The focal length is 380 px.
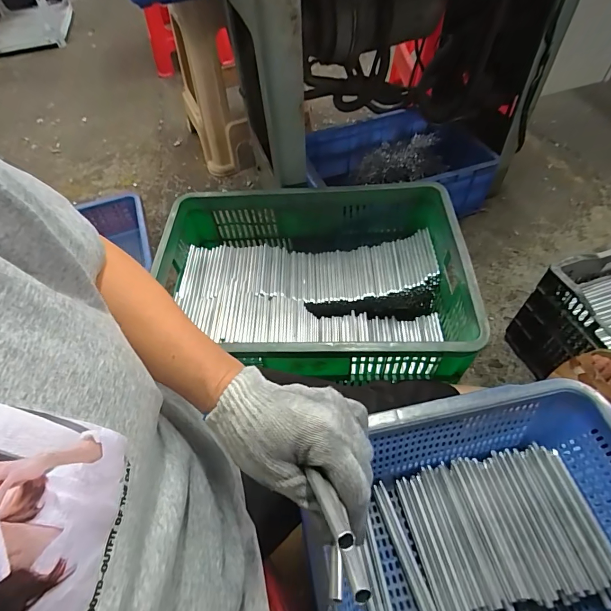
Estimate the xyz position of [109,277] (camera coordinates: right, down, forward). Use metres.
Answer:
(-0.155, -0.022, 0.299)

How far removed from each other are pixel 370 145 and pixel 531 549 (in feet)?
3.768

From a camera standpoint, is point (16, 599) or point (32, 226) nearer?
point (16, 599)

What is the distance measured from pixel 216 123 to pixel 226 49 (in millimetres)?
1037

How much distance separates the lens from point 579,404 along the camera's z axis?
423 millimetres

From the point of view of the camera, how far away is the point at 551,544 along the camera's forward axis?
422 mm

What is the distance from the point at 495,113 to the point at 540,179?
1.011 ft

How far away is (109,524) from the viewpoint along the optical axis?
0.553ft

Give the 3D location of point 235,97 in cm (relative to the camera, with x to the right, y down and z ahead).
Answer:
(-26.3, -78.1, 142.0)

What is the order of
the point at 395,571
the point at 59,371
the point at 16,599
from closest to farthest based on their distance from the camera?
the point at 16,599
the point at 59,371
the point at 395,571

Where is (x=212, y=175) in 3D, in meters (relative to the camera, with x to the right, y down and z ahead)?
(-0.341, -0.474, 1.384)

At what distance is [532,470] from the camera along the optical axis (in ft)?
1.508

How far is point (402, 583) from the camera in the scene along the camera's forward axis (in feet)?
1.406

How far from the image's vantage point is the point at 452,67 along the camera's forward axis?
3.502 ft

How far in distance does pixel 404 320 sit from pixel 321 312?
0.627 ft

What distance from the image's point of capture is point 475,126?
3.612 feet

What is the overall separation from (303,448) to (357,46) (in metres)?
0.919

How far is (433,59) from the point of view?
114.0cm

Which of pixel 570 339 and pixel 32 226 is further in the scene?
pixel 570 339

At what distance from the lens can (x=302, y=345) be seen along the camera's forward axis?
2.062 ft

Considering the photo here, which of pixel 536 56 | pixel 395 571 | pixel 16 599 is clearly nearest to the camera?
pixel 16 599

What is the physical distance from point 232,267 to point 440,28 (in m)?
0.874

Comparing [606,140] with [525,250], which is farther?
[606,140]
